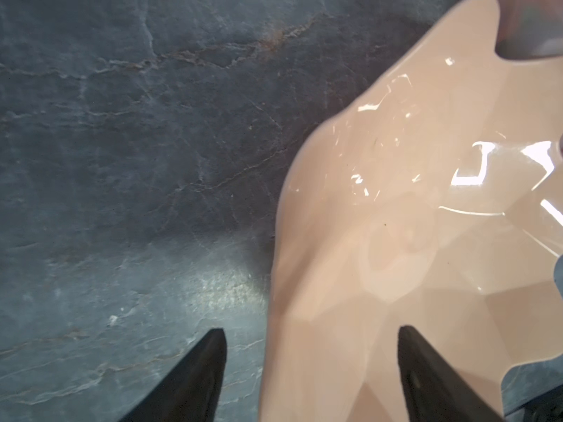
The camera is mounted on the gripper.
is the point at (271, 170) behind the point at (500, 327) depth-wise
True or false?

False

Work out how far the point at (175, 294) is from the camera's viewpoint. (in inches)

6.0 inches

In this picture, how far from the camera is the point at (88, 319) (inches)?

5.7 inches

Estimate the distance from the camera to the point at (87, 225). (in inches)

5.3 inches

I want to know how far the point at (173, 257) is from the camera. (in inches)

5.8 inches

How far does the point at (245, 174) lie from the point of view of this shot (inches)?

5.8 inches

